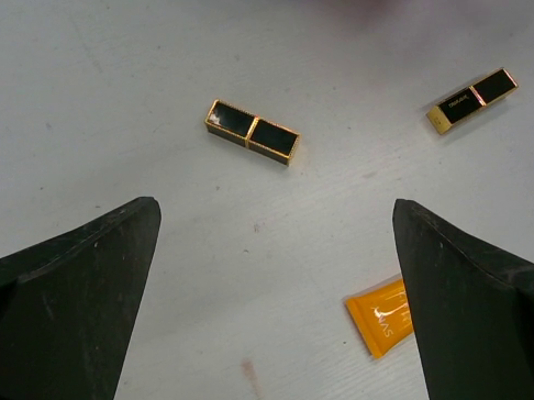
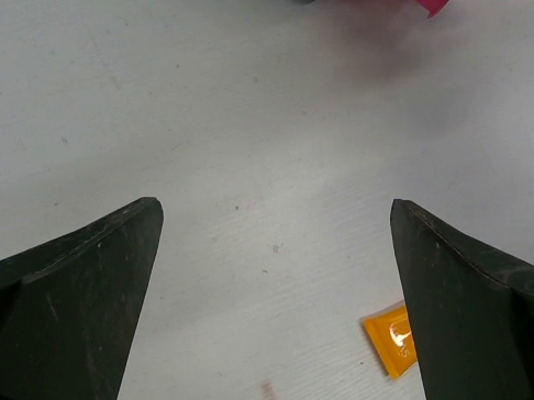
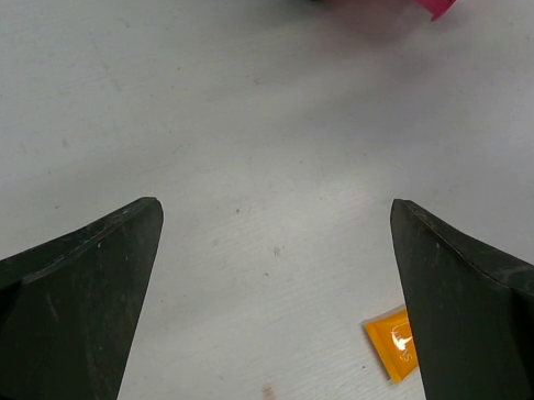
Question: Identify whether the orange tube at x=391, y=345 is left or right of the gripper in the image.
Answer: Right.

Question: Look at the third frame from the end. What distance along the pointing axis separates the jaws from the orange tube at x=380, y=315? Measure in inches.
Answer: 1.2 in.

